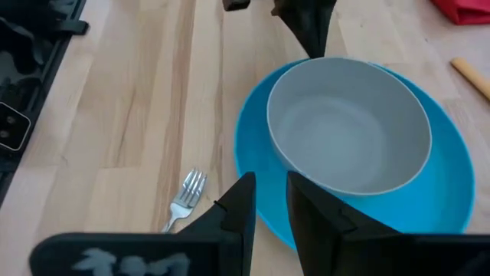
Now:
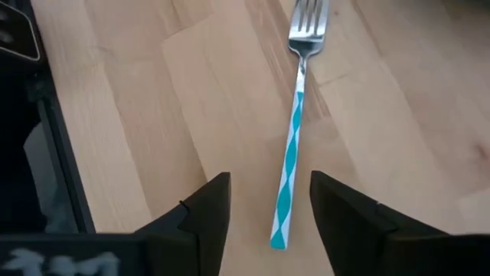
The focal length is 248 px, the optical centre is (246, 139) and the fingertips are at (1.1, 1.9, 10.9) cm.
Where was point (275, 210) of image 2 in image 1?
out of view
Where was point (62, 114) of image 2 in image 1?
[9, 184]
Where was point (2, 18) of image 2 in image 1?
[11, 122]
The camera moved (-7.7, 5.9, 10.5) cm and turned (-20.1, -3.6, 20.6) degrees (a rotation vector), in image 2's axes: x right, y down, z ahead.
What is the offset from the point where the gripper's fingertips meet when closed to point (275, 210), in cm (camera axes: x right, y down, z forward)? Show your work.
In image 1: out of view, so can't triangulate
Estimated depth ≈ 14.9 cm
Right of the camera = (x − centre x) × depth / focal length = (275 − 246) × 14.9 / 248 = 1.7 cm
Down from the camera = (y − centre y) × depth / focal length = (210 − 139) × 14.9 / 248 = 4.3 cm
From the fingertips = (right, down, depth) − fingertips = (1.7, 4.3, 14.9) − (1.1, 1.9, 10.9) = (0.6, 2.4, 4.0) cm
If I closed now, would that point be between the fingertips? no
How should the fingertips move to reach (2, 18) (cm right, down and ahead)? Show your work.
In image 1: (11, 122)
Lens distortion: small
With the camera's turn undone = (11, 122) rotated by (20.1, 3.6, -20.6) degrees = (27, 117)
Parallax in y = 117 − 18 = 99 px
Pixels from centre = 117 − 139 = -22 px
Depth = (focal length × move down − pixels from centre × move ahead) / parallax = (248 × 5.9 − (-22) × 10.5) / 99 = (1463.2 − (-231)) / 99 = 1694.2 / 99 = 17.1 cm
Right of the camera ≈ -17.0 cm
Down from the camera ≈ -8.4 cm
From the fingertips = (right, down, depth) − fingertips = (-17.0, -8.4, 17.1) − (1.1, 1.9, 10.9) = (-18.1, -10.3, 6.2) cm
If I closed now, would that point be between the fingertips? no
